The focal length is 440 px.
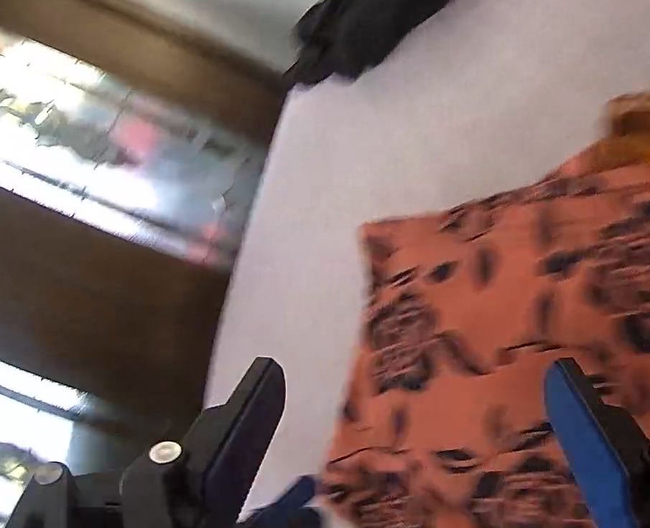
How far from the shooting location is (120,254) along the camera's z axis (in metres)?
1.054

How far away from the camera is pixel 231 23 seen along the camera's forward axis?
1.173 metres

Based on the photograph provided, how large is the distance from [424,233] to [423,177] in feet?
0.304

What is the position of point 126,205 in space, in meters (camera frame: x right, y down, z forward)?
(-0.531, -0.144, 1.083)

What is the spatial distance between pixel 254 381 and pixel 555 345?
0.166 metres

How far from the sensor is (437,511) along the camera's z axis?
22.7cm

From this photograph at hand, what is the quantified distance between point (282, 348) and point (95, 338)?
73.5 cm

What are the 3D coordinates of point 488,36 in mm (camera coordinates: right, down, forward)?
(160, -234, 386)

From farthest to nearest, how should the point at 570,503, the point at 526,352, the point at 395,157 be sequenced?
1. the point at 395,157
2. the point at 526,352
3. the point at 570,503

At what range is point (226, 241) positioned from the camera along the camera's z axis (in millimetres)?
1205

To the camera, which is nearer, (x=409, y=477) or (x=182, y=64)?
(x=409, y=477)

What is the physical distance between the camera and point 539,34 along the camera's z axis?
0.321m

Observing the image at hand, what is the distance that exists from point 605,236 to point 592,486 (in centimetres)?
16.4

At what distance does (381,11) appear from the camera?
49.0 cm

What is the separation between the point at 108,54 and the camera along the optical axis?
1034mm

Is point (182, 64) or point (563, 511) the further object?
point (182, 64)

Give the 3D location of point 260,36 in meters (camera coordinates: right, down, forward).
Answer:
(-0.223, -0.682, 1.218)

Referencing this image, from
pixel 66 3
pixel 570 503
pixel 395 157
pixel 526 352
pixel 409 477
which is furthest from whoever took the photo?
pixel 66 3

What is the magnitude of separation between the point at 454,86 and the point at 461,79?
11 mm

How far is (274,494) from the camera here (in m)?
0.448

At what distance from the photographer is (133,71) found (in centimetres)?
107.1

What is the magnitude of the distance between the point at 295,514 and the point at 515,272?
192 mm

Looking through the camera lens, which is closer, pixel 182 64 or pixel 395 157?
pixel 395 157
